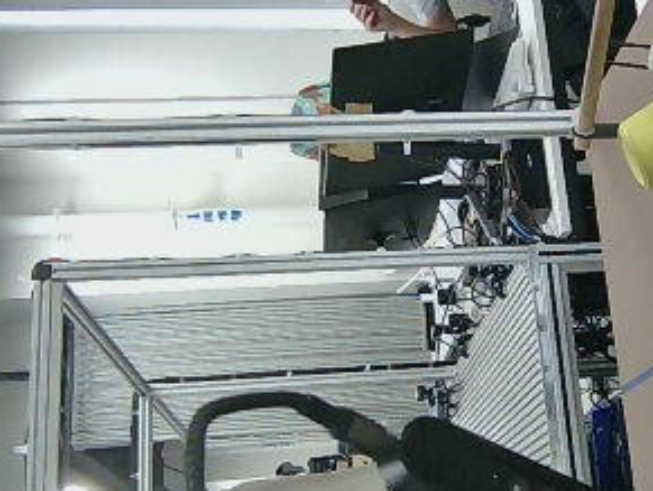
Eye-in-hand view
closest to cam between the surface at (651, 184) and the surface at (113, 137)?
surface at (651, 184)
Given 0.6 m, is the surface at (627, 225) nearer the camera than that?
No.
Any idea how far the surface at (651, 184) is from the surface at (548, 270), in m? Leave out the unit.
1.26
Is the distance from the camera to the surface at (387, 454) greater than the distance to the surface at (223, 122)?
No.
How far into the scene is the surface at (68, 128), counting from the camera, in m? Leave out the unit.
1.45
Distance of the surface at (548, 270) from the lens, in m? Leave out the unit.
2.00
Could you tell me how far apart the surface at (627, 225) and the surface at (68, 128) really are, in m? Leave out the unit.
0.75
